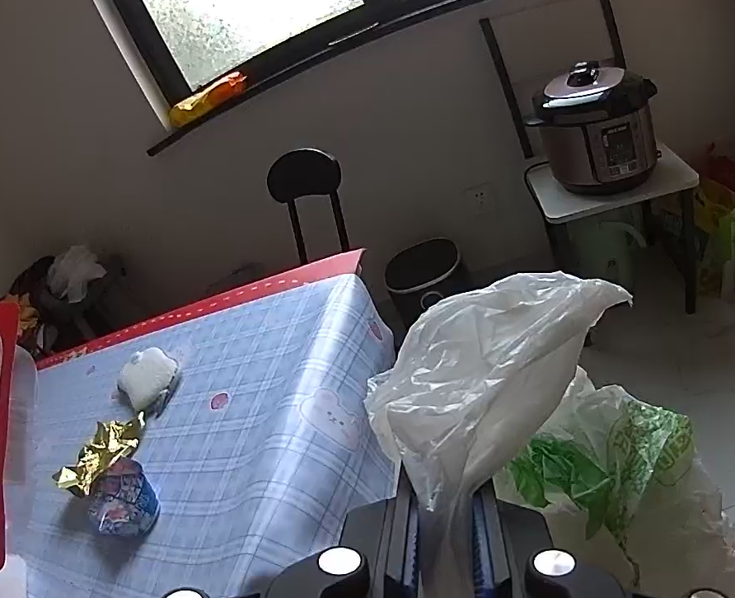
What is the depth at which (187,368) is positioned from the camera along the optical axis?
0.65 m

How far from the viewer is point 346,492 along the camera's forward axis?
1.268 feet

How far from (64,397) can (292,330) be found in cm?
54.6

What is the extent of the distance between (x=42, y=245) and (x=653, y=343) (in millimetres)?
2148

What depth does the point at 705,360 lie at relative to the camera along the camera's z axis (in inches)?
42.42

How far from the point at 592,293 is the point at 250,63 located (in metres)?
1.54

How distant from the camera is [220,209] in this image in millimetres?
1587

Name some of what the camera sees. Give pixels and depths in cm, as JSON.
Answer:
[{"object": "dark bin", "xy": [427, 276], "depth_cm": 146.4}, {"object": "rice cooker", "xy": [596, 132], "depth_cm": 95.4}, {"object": "white plastic bag", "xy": [489, 364], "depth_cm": 11.4}]

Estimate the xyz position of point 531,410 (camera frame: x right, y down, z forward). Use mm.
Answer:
(37, 25, 107)

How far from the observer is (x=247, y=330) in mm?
645

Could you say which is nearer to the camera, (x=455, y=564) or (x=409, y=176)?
(x=455, y=564)

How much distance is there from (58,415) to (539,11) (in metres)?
1.44

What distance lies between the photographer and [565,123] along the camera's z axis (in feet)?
3.22

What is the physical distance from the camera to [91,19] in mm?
1225

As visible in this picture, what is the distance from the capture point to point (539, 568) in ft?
0.23

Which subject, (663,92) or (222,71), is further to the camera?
(222,71)

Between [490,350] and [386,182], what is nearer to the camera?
[490,350]

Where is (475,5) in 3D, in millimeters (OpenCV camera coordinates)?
(258, -788, 1167)
